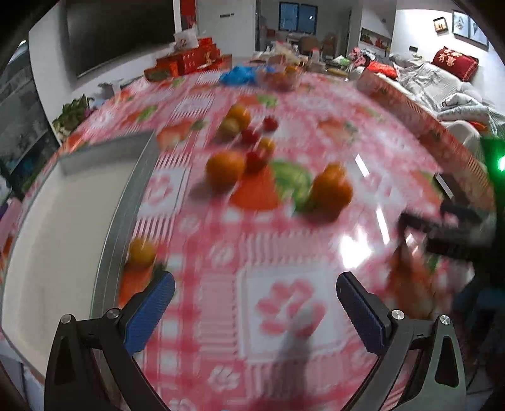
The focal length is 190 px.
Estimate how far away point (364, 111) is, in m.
0.351
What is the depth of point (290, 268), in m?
0.144
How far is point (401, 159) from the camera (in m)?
0.242
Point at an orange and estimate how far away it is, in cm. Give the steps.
Position in the image: (225, 167)
Opposite edges: (206, 173), (244, 168)
Size in pixels = √((244 − 206)² + (173 − 168)²) = 38 px
True size ≈ 3.7 cm
Depth = focal length × true size ÷ size in pixels = 190 × 3.7 ÷ 38 = 18.5 cm
